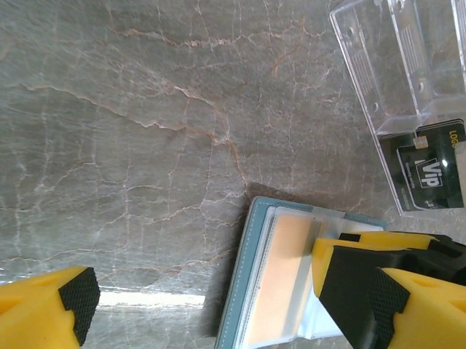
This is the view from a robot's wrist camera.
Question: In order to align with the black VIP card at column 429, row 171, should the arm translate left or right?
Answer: The lateral correction needed for the black VIP card at column 429, row 171 is to the right.

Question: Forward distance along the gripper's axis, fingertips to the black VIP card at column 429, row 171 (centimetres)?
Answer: In the pointing direction, the distance still to close between the jaws and the black VIP card at column 429, row 171 is 14.5 centimetres.

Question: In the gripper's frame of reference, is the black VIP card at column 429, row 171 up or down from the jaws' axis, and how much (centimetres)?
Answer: The TCP, moving up or down in the gripper frame to center on the black VIP card at column 429, row 171, needs to go 2.7 centimetres down.

